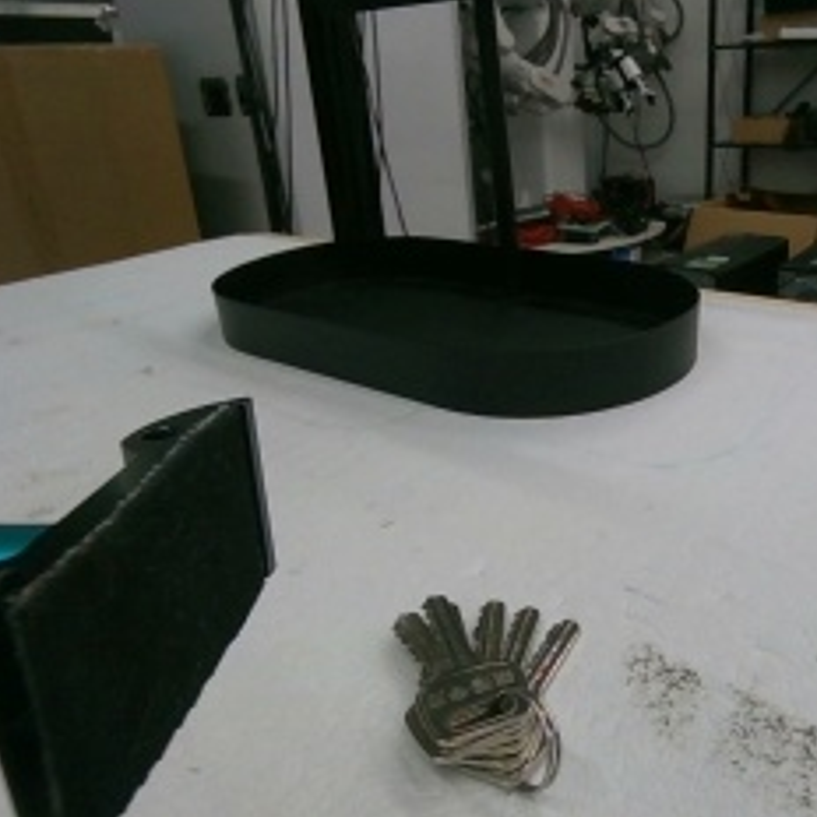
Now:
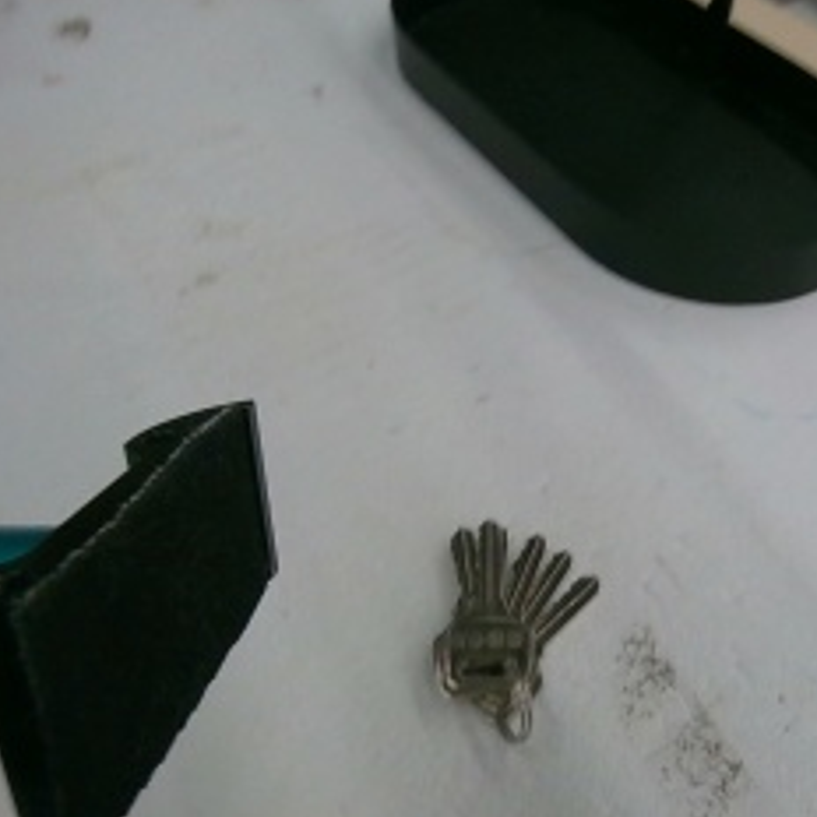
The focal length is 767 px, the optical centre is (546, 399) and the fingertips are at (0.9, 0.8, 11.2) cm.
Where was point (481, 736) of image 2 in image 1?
[498, 808]
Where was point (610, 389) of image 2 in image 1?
[517, 485]
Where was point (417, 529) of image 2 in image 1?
[350, 640]
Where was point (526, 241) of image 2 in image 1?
[390, 414]
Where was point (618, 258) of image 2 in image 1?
[486, 399]
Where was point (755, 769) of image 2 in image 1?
out of view
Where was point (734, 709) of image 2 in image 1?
[778, 683]
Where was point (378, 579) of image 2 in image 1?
[316, 699]
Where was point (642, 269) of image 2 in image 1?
[512, 398]
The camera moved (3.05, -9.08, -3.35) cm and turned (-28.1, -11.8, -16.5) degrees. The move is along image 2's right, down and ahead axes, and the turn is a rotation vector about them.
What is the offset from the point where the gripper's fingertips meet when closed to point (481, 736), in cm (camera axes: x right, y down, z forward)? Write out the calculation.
In image 1: (498, 808)
Lens distortion: small
Corrected for the turn = (498, 808) rotated by (28.1, 11.8, 16.5) degrees = (604, 397)
Disparity in y = 397 - 736 = -339 px
Pixels from centre = 397 - 399 = -2 px
Depth = (focal length · move down - pixels from centre · move ahead) / disparity = (767 · (-9.08) - (-2) · (-3.35)) / (-339) = (-6964.36 - 6.7) / (-339) = -6971.06 / (-339) = 20.6 cm
Right of the camera = (x - centre x) · depth / focal length = (481 - 546) · 20.6 / 767 = -1.7 cm
Down from the camera = (y - centre y) · depth / focal length = (736 - 399) · 20.6 / 767 = 9.1 cm
From the fingertips = (right, down, depth) - fingertips = (-1.7, 9.1, 20.6) - (0.9, 0.8, 11.2) = (-2.6, 8.3, 9.4) cm
Would closing now pinch that exact spot? no
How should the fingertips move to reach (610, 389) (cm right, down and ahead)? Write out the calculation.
In image 1: (517, 485)
Lens distortion: small
Corrected for the turn = (517, 485) rotated by (28.1, 11.8, 16.5) degrees = (714, 108)
Disparity in y = 108 - 389 = -281 px
Pixels from centre = 108 - 399 = -291 px
Depth = (focal length · move down - pixels from centre · move ahead) / disparity = (767 · (-9.08) - (-291) · (-3.35)) / (-281) = (-6964.36 - 974.85) / (-281) = -7939.21 / (-281) = 28.3 cm
Right of the camera = (x - centre x) · depth / focal length = (610 - 546) · 28.3 / 767 = 2.4 cm
Down from the camera = (y - centre y) · depth / focal length = (389 - 399) · 28.3 / 767 = -0.4 cm
From the fingertips = (right, down, depth) - fingertips = (2.4, -0.4, 28.3) - (0.9, 0.8, 11.2) = (1.5, -1.2, 17.1) cm
Would closing now pinch that exact spot? no
